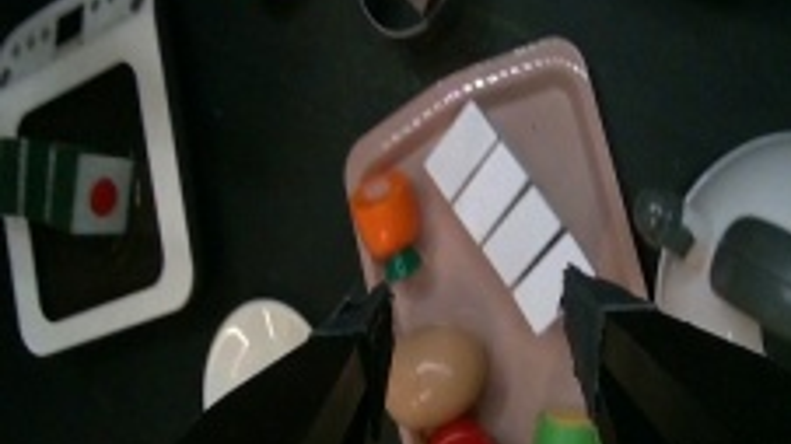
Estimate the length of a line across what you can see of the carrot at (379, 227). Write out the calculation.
Physical span ≈ 3.6 cm
Opposite edges: (358, 227), (418, 227)
Span in the image = 418 - 358 = 60 px
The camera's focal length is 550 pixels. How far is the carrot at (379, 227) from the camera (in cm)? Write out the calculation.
Distance from the camera = focal length · physical span / span in the image = 550 · 3.6 / 60 = 33.0 cm
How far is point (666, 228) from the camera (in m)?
0.272
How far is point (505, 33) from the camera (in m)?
0.335
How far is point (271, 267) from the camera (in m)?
0.385
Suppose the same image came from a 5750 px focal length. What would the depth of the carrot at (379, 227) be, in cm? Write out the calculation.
Distance from the camera = focal length · physical span / span in the image = 5750 · 3.6 / 60 = 345.0 cm
